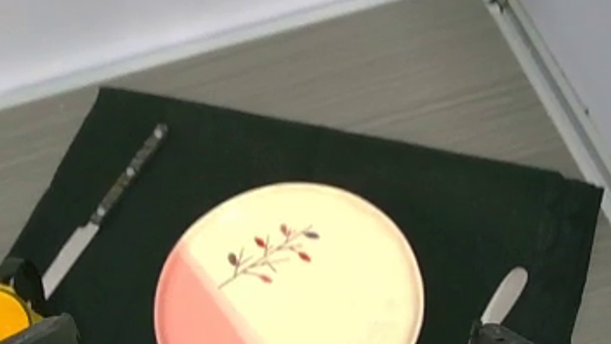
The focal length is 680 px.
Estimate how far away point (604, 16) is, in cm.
54.5
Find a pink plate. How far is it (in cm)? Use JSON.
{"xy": [290, 292], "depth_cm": 53.4}
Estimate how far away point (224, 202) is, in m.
0.59
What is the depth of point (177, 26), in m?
0.70
